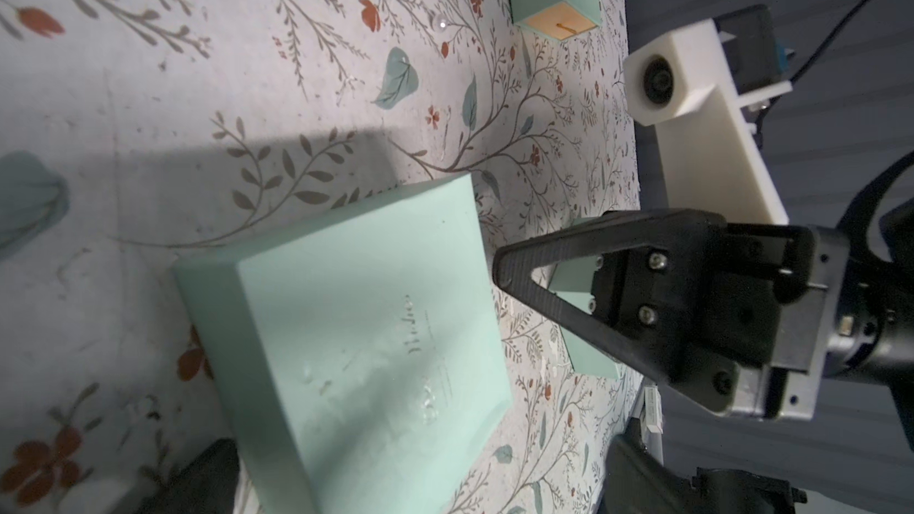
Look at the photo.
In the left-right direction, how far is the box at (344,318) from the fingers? 18 mm left
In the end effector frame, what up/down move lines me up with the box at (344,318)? 31 mm up
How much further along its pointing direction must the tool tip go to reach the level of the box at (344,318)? 12 mm
